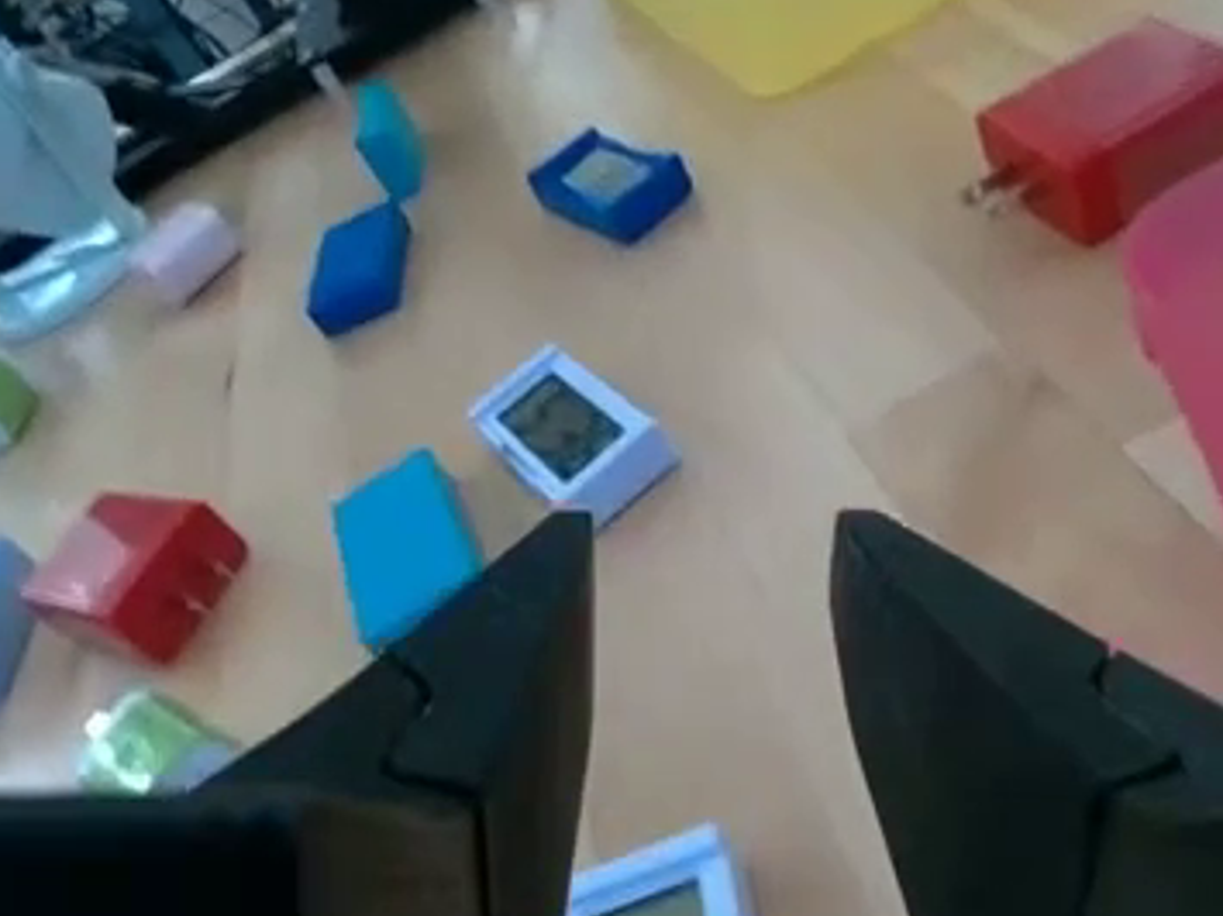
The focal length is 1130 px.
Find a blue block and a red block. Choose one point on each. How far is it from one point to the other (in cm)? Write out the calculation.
Blue block: at (408, 549), depth ≈ 30.2 cm
Red block: at (125, 587), depth ≈ 33.0 cm
Gap across the image ≈ 9.0 cm
Depth gap = 33.0 − 30.2 = 2.8 cm
Straight-line distance = √(gap across the image² + depth gap²) = √(9.0² + 2.8²) = 9.4 cm
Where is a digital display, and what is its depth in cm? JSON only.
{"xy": [552, 414], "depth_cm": 31.9}
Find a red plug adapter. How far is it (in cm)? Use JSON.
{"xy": [1145, 111], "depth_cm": 28.4}
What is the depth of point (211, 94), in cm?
69.8
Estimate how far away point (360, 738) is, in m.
0.06
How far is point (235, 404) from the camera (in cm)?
44.2
